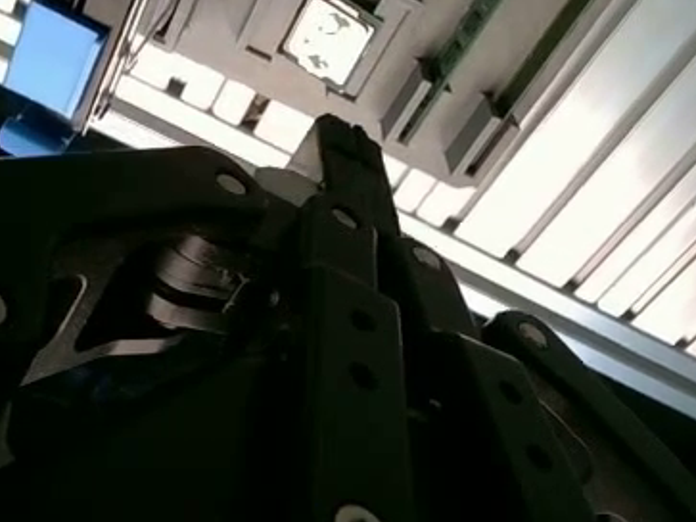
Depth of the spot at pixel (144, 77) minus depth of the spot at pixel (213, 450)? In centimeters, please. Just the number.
28.0
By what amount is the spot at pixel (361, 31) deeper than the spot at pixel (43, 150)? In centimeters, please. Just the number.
12.9
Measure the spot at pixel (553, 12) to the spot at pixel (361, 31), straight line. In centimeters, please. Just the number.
8.5
